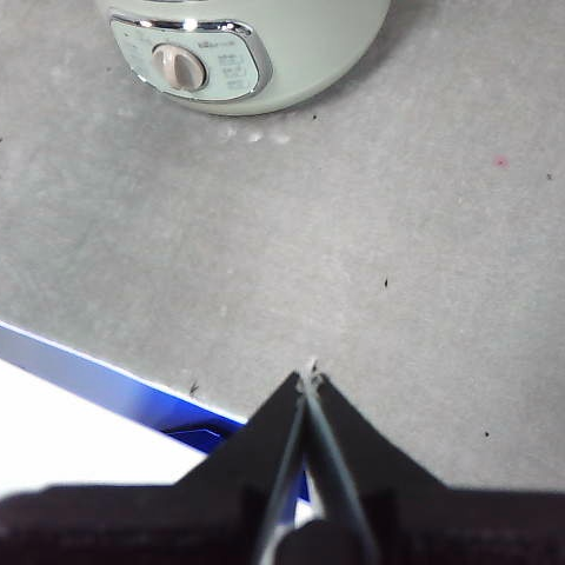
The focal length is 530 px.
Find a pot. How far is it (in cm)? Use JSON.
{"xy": [314, 47], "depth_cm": 39.2}
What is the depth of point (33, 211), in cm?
45.8
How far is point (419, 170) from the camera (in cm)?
42.0
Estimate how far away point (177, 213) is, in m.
0.438
